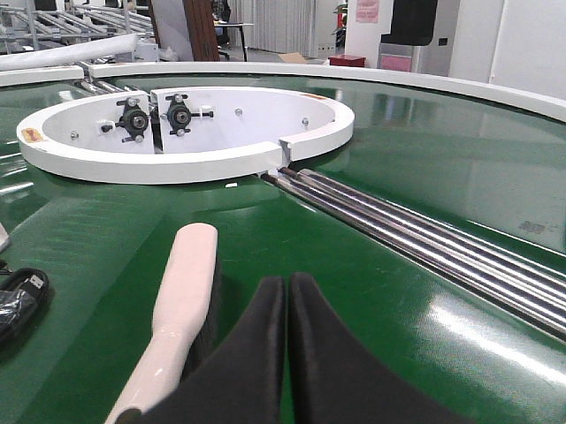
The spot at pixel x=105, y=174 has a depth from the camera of 62cm.
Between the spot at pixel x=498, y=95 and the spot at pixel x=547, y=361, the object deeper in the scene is the spot at pixel x=498, y=95.
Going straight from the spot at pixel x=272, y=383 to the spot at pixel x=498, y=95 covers 131cm.
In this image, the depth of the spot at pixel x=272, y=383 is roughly 7cm.
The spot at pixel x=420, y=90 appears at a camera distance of 138cm.
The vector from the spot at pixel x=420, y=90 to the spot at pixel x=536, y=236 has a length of 95cm.
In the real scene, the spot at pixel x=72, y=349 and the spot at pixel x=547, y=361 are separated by 36cm, point to point.
